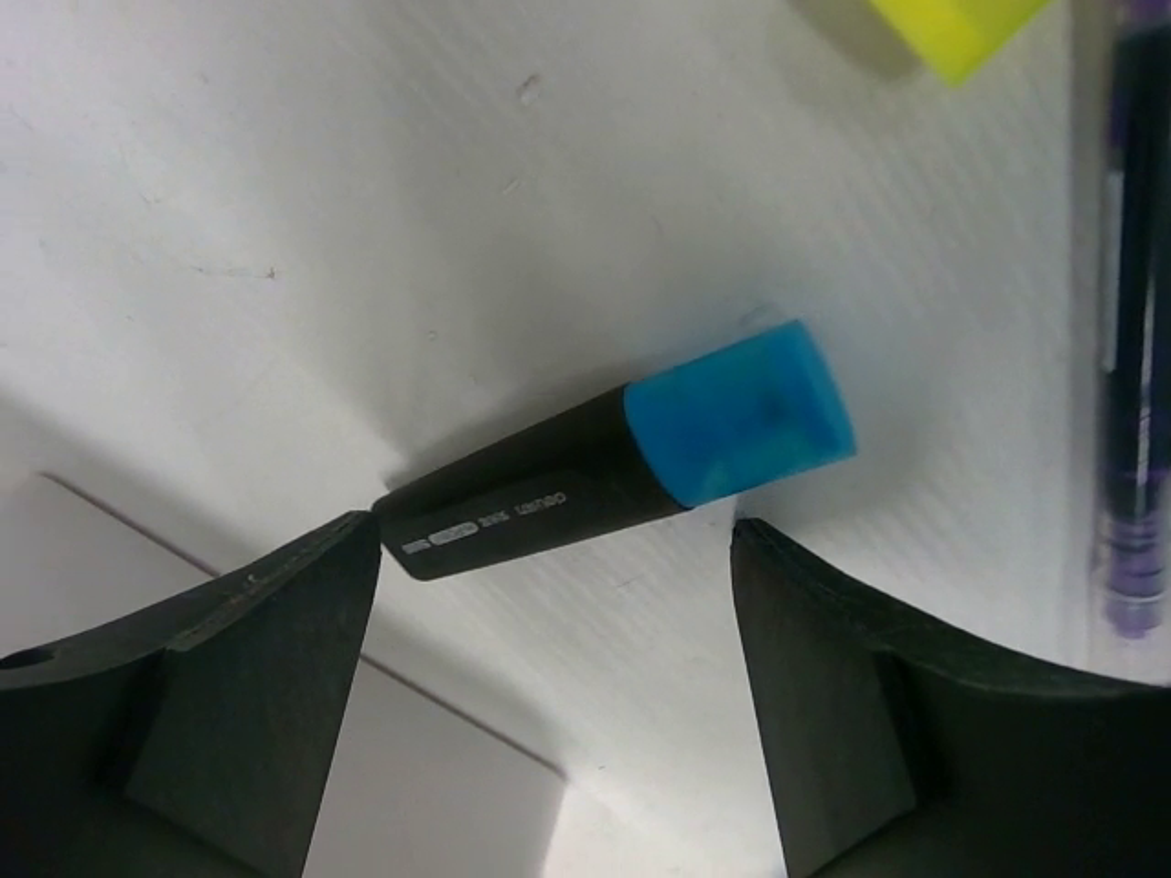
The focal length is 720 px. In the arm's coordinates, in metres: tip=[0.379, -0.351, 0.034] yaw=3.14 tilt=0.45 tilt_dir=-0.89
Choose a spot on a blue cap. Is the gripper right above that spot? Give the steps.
Blue cap: at (741, 417)
Where the gripper would land: (550, 532)
Gap right in the image ≈ 0.037 m
Gap up in the image ≈ 0.036 m
Image right, in the arm's axes = (cos(yaw), sin(yaw)) = (cos(3.14), sin(3.14)) = (-1.000, 0.002)
Image up, in the arm's axes = (-sin(yaw), cos(yaw)) = (-0.002, -1.000)
Move = gap right × image right + gap up × image up = 0.037 × (-1.000, 0.002) + 0.036 × (-0.002, -1.000) = (-0.037, -0.036) m
New position = tip + move = (0.379, -0.351) + (-0.037, -0.036) = (0.342, -0.387) m
Length of the move = √((-0.037)² + (-0.036)²) = 0.052 m
Lined up (within 0.02 m)? 0.052 ≥ 0.02, so no
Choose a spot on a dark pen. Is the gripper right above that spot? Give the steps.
Dark pen: at (1138, 366)
Where the gripper would land: (550, 532)
Gap right in the image ≈ 0.093 m
Gap up in the image ≈ 0.047 m
Image right, in the arm's axes = (cos(yaw), sin(yaw)) = (cos(3.14), sin(3.14)) = (-1.000, 0.002)
Image up, in the arm's axes = (-sin(yaw), cos(yaw)) = (-0.002, -1.000)
Move = gap right × image right + gap up × image up = 0.093 × (-1.000, 0.002) + 0.047 × (-0.002, -1.000) = (-0.093, -0.047) m
New position = tip + move = (0.379, -0.351) + (-0.093, -0.047) = (0.286, -0.398) m
Length of the move = √((-0.093)² + (-0.047)²) = 0.104 m
Lined up (within 0.02 m)? 0.104 ≥ 0.02, so no
